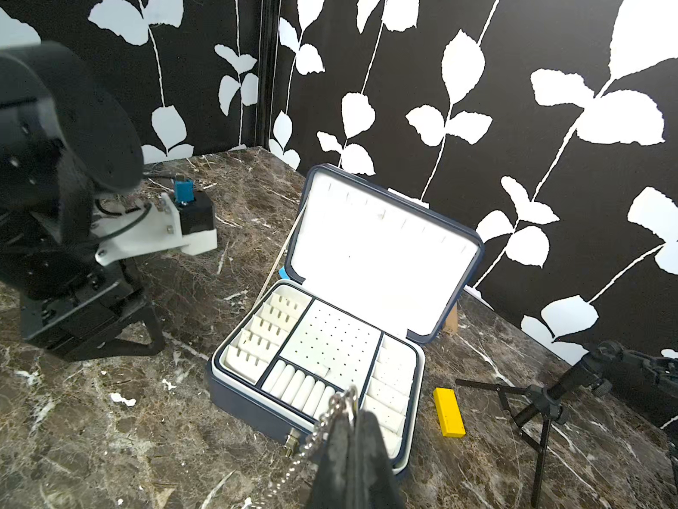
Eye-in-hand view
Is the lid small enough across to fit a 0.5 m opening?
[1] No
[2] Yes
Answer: 2
